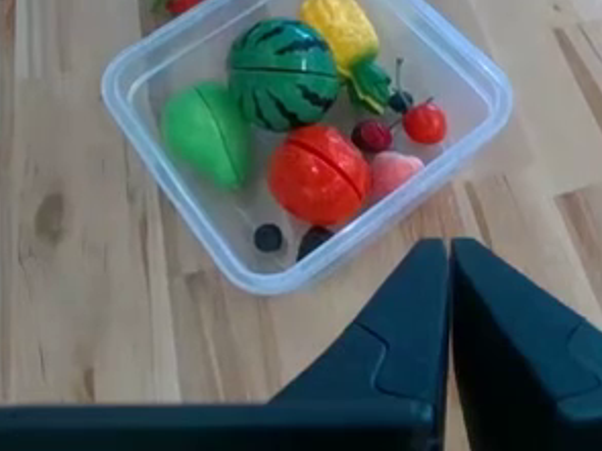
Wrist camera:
viewer distance to the striped green melon (m): 0.363
the striped green melon width, estimated (m): 0.058
